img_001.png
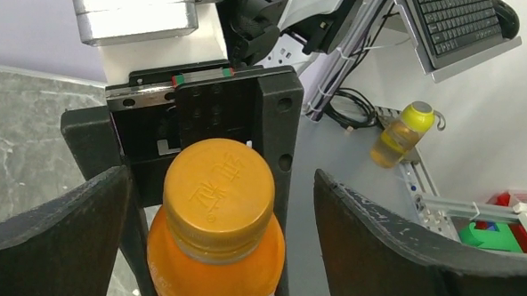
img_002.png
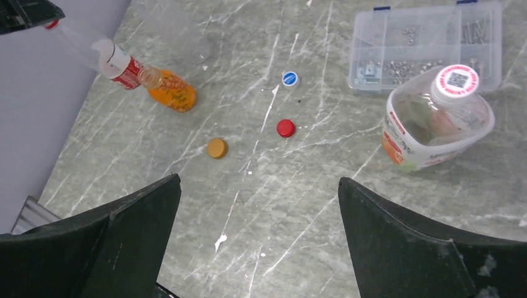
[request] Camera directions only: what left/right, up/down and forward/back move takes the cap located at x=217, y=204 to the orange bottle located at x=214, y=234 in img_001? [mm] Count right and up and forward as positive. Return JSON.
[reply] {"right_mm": -1, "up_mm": -9, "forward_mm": -5}
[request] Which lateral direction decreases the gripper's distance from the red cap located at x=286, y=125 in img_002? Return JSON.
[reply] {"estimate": "right"}
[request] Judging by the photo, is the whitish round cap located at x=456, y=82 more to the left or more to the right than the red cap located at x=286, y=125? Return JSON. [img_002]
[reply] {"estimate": "right"}
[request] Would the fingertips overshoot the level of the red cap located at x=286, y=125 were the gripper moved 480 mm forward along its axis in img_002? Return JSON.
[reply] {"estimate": true}
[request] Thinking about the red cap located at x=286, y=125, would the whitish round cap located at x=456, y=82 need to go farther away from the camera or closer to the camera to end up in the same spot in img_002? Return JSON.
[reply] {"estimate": "farther"}
